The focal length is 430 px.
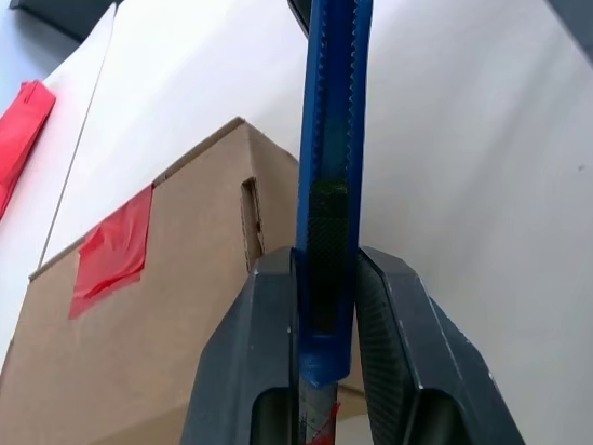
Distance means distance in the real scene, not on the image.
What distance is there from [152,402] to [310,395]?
49 mm

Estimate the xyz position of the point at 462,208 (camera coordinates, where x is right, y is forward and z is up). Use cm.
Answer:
(6.7, 17.3, 0.5)

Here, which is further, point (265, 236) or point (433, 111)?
point (433, 111)

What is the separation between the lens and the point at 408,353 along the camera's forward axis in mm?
61

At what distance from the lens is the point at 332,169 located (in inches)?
3.57

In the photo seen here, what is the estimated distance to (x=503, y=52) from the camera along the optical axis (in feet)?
0.661

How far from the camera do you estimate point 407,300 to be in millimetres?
72

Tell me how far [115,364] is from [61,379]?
1.51 inches

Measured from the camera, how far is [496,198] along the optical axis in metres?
0.166

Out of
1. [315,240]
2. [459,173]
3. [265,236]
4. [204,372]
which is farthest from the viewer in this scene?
[459,173]

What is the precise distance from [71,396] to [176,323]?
56 mm

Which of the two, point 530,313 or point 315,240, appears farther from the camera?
point 530,313

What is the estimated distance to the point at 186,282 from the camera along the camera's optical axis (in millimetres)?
137

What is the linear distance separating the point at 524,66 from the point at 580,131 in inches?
1.87

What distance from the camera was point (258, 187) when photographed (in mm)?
142

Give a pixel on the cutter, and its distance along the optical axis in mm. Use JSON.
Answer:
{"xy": [331, 180], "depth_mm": 90}

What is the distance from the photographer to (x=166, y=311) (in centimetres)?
13.6

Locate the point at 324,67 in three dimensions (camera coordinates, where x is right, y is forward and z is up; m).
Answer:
(0.006, 0.089, 0.032)
